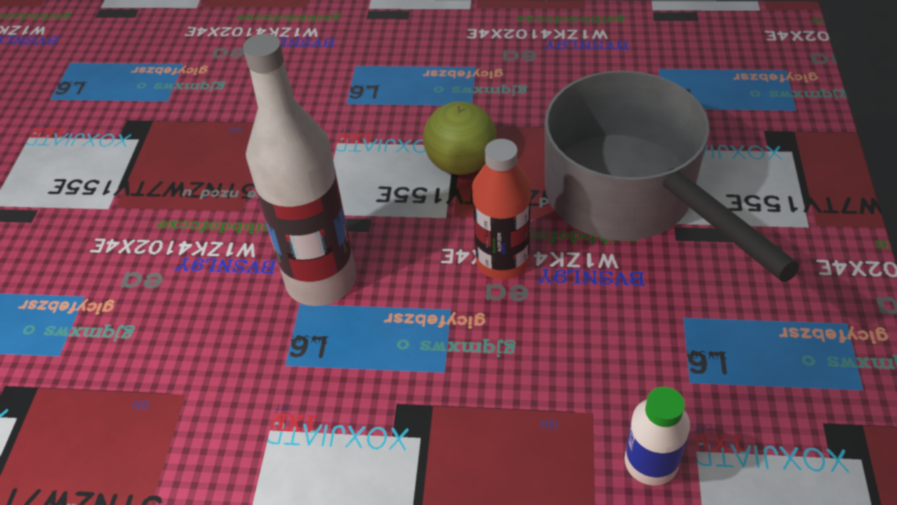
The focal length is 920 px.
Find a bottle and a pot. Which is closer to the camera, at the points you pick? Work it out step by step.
Bottle: pixel (657, 437), depth ≈ 74.8 cm
Pot: pixel (638, 144), depth ≈ 107.3 cm
Compare the depths: 74.8 < 107.3
Closer: bottle
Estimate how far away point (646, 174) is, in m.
1.041
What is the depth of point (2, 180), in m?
1.097
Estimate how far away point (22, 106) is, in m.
1.184
